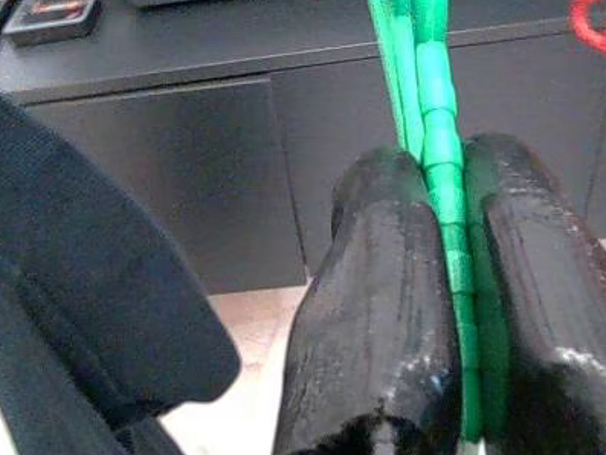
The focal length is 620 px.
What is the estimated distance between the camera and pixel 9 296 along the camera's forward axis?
0.20m

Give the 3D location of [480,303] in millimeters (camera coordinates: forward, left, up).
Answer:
(71, -21, -9)

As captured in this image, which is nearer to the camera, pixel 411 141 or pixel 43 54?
pixel 411 141

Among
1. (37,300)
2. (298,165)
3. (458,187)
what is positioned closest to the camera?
(458,187)

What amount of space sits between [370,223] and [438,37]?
0.04m

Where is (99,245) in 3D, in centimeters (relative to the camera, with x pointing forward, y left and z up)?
(22.8, 7.2, -0.6)

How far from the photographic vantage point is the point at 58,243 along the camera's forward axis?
21.6 cm

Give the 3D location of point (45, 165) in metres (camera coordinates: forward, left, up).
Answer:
(0.216, 0.088, 0.021)

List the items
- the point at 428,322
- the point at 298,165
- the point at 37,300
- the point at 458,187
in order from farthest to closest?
the point at 298,165 > the point at 37,300 > the point at 458,187 > the point at 428,322

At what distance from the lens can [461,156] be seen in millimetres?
87

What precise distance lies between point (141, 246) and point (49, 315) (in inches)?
1.77

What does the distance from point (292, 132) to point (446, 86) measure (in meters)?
0.56

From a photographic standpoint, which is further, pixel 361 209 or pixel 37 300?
pixel 37 300

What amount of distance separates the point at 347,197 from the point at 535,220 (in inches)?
0.93

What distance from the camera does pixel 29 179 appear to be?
212 millimetres

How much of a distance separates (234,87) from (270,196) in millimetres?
144

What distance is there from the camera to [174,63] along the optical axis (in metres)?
0.64

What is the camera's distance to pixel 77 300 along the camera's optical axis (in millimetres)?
219

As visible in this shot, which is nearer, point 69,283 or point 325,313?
point 325,313

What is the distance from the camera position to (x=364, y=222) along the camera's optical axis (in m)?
0.07

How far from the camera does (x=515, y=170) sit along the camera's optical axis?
0.08m

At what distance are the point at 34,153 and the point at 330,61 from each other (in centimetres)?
42.6

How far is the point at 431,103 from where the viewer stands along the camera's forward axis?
0.09 m
